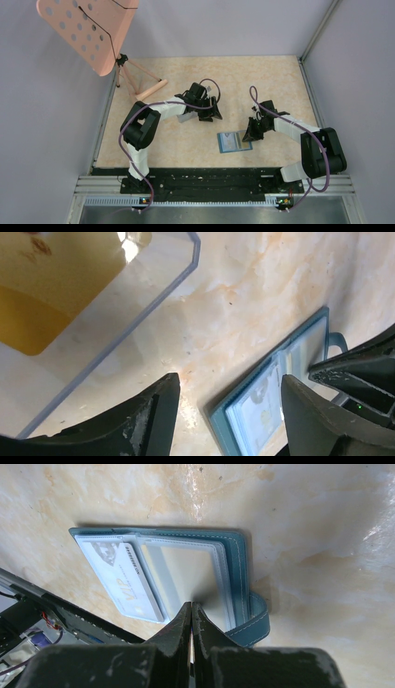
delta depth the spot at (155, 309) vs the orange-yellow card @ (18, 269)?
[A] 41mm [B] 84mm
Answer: [A]
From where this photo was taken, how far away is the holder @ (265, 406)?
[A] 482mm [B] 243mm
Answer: [B]
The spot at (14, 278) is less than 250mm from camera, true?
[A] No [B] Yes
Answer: [B]
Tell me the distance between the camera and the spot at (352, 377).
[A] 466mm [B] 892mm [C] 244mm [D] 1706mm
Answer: [C]
